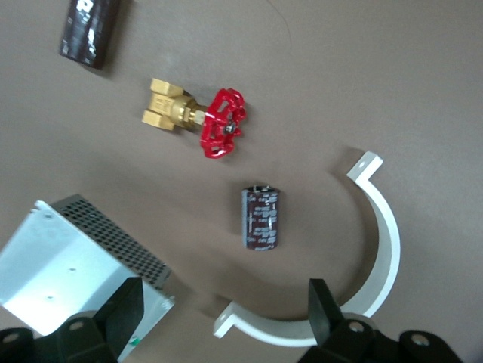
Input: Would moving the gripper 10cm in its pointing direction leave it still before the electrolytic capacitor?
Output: No
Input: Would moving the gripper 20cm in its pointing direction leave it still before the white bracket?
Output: No
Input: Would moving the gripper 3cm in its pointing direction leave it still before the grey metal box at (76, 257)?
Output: Yes
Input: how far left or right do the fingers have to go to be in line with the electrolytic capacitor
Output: That's 2.3cm right.
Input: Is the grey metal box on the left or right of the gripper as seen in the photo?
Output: Left, I think.
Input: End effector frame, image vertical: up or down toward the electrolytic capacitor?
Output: Shift up, then it points at the electrolytic capacitor.
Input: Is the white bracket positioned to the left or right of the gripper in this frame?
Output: Right, I think.
